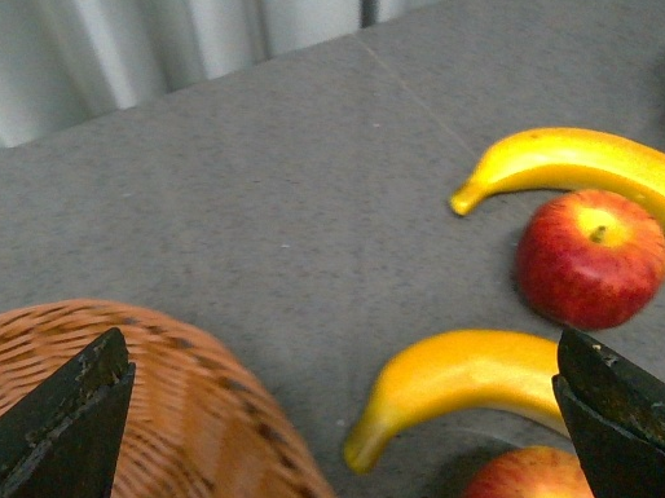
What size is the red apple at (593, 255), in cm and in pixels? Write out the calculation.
Physical size ≈ 7.2 cm
Endpoints: (561, 321), (624, 196)
Size in the image = √((624 - 561)² + (321 - 196)²) = 140 px
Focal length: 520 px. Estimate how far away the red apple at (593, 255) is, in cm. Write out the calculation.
Depth = focal length × physical size / size in the image = 520 × 7.2 / 140 = 26.7 cm
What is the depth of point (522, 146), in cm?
33.6
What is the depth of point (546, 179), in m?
0.34
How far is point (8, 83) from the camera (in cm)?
40.0
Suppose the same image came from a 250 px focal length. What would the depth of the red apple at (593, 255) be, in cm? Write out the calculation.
Depth = focal length × physical size / size in the image = 250 × 7.2 / 140 = 12.9 cm
